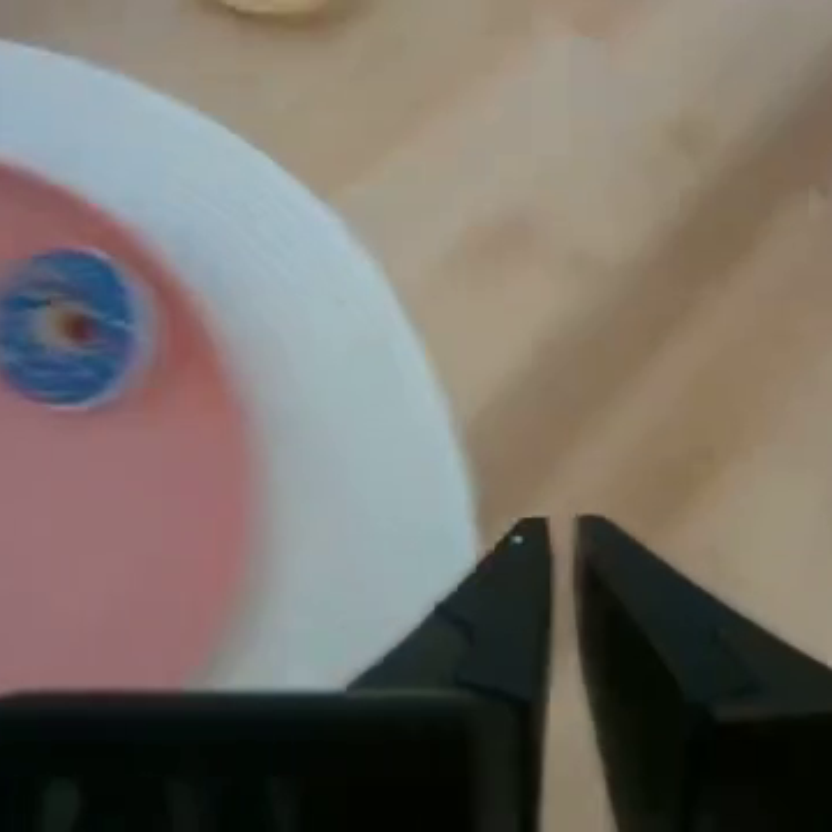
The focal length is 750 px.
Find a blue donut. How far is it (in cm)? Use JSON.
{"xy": [70, 308], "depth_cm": 21.8}
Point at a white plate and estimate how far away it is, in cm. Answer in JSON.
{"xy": [368, 541], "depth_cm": 24.9}
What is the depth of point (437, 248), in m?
0.276
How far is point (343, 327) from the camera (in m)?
0.260
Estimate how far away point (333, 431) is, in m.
0.253
